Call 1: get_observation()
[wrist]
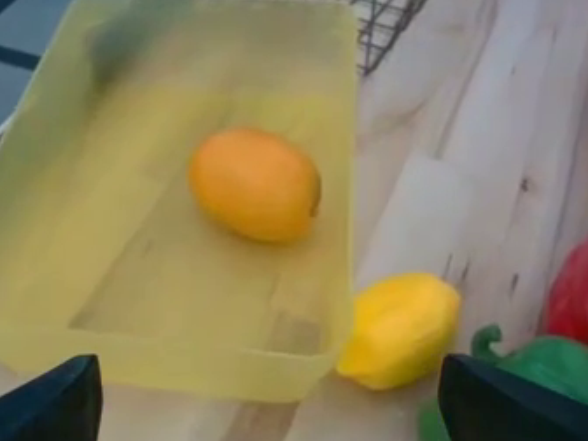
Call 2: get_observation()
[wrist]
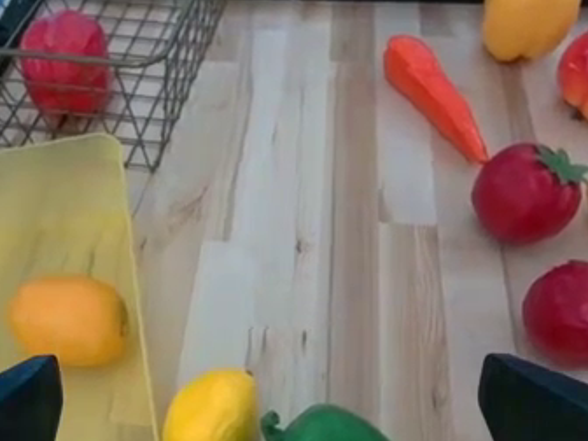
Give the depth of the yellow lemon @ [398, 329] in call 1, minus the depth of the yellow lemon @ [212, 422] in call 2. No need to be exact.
-6 cm
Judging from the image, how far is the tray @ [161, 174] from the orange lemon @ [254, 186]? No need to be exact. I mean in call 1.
roughly 10 cm
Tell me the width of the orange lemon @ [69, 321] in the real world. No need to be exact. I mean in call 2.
roughly 7 cm
